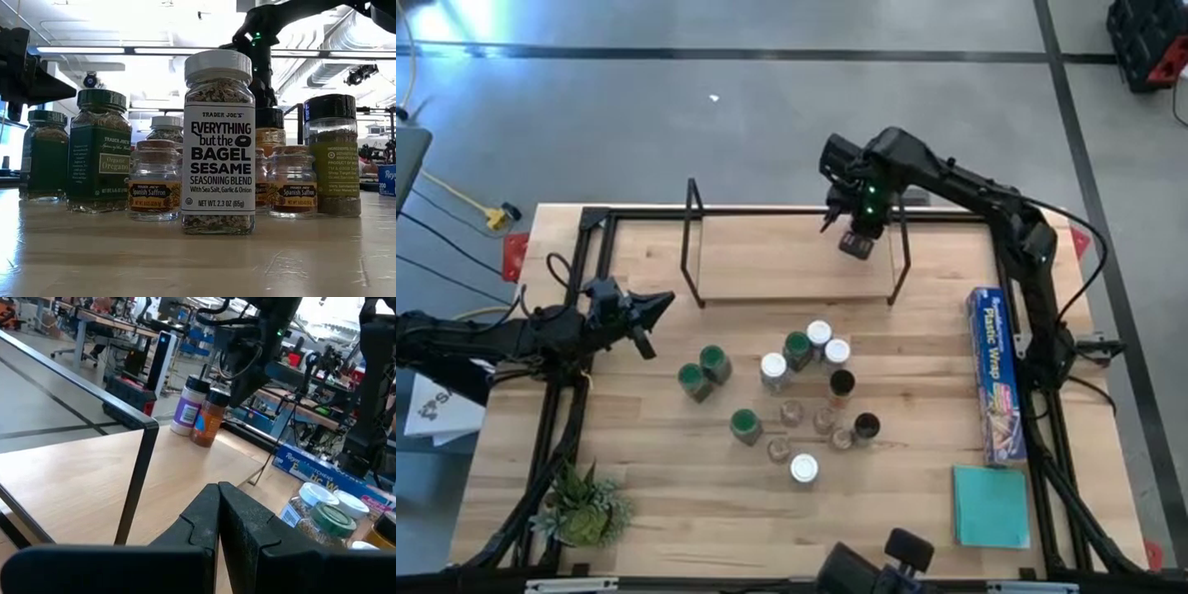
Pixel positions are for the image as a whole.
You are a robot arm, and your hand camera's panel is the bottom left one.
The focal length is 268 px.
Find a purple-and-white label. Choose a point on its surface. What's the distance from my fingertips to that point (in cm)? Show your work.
Where the fingertips would meet: pixel (215, 494), depth: about 11.0 cm
Purple-and-white label: pixel (189, 404), depth: about 49.5 cm
Ahead = object depth - fingertip depth = 49.5 - 11.0 = 38.5 cm
Right of the fingertips: about -1.3 cm
Down from the fingertips: about -9.8 cm
Distance = sqrt(ahead^2 + right^2 + down^2) = sqrt(38.5^2 + (-1.3)^2 + (-9.8)^2) = 39.7 cm
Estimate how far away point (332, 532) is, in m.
0.262
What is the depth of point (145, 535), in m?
0.252
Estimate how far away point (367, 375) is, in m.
0.545
